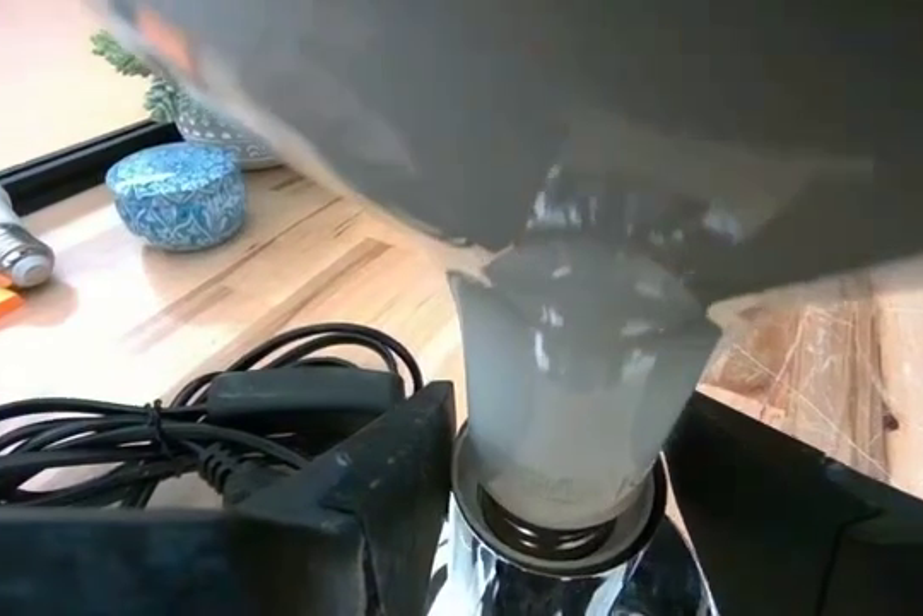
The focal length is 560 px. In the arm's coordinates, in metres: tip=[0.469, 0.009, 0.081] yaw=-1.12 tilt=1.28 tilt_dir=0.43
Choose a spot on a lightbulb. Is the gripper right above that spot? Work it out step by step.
Lightbulb: at (568, 394)
Where the gripper would land: (515, 607)
Offset right in the image ~ -0.003 m
Offset up in the image ~ -0.027 m (as if seen from straight overhead; perspective puts the point's pixel above the landing spot)
Image right, in the arm's axes = (cos(yaw), sin(yaw)) = (cos(-1.12), sin(-1.12)) = (0.436, -0.900)
Image up, in the arm's axes = (-sin(yaw), cos(yaw)) = (0.900, 0.436)
Move = offset right * image right + offset up * image up = -0.003 * (0.436, -0.900) + (-0.027) * (0.900, 0.436) = (-0.026, -0.009) m
New position = tip + move = (0.469, 0.009) + (-0.026, -0.009) = (0.443, 0.000) m
Length of the move = sqrt((-0.026)**2 + (-0.009)**2) = 0.028 m
Lined up (within 0.02 m)? 0.028 >= 0.02, so no
